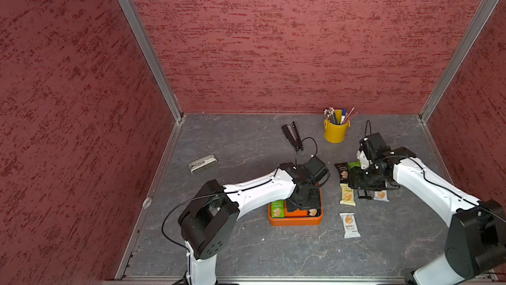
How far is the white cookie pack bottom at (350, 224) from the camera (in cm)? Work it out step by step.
Endpoints: (347, 212), (353, 237)
True size ~ 8.4 cm
Size in the image = sqrt((353 - 347)**2 + (237 - 212)**2) = 26 px
Focal length ~ 260 px
Depth = focal length * true size / size in the image = 260 * 8.4 / 26 = 84.0 cm
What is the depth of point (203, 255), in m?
0.479
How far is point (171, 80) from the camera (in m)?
1.128
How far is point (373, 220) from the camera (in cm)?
91.2
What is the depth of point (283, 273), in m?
0.801
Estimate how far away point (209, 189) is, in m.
0.500
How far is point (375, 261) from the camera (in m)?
0.827
